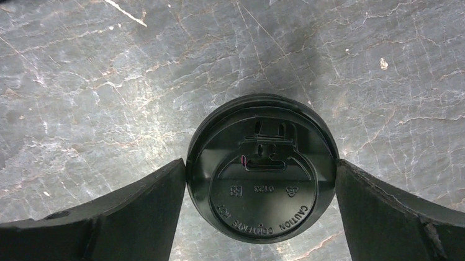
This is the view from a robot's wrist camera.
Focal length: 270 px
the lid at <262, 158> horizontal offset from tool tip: Right by 0.2 centimetres.
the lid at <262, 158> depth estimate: 13.8 centimetres.
